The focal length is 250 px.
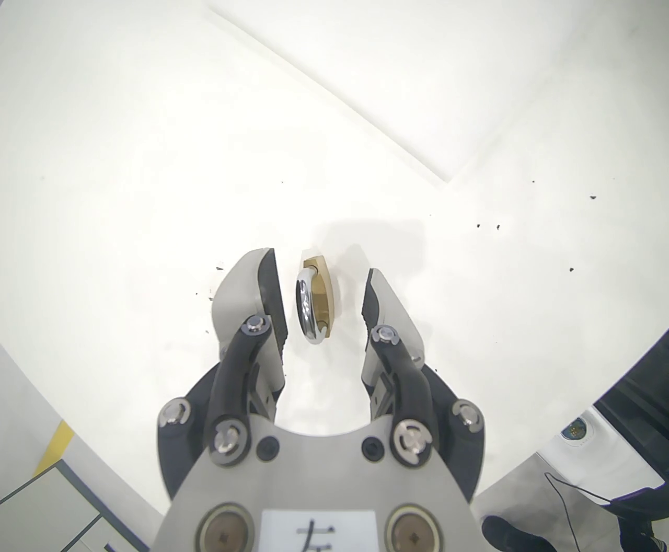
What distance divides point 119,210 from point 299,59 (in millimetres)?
168

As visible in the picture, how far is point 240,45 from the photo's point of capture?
15.5cm

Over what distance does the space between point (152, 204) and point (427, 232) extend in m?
0.19

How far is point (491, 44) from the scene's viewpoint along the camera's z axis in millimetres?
138

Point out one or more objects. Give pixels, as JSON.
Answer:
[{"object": "brass lock", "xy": [313, 303]}]

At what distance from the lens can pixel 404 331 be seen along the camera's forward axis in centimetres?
9.3

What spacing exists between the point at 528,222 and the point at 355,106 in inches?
5.09

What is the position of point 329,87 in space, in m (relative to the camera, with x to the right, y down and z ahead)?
(0.002, -0.119, 0.153)

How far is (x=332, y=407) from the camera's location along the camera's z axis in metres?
0.18

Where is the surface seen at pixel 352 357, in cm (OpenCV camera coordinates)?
(1.9, 5.7, 17.4)

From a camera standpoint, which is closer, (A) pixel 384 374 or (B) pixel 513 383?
(A) pixel 384 374

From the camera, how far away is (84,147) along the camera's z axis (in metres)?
0.18

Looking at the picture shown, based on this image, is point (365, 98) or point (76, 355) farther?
point (76, 355)

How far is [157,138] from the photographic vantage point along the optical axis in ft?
0.56

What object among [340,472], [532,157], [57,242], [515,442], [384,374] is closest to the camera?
[340,472]

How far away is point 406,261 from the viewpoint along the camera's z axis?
0.16 m

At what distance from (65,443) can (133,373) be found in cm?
176.2

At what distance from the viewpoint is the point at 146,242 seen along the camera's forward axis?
7.18 inches
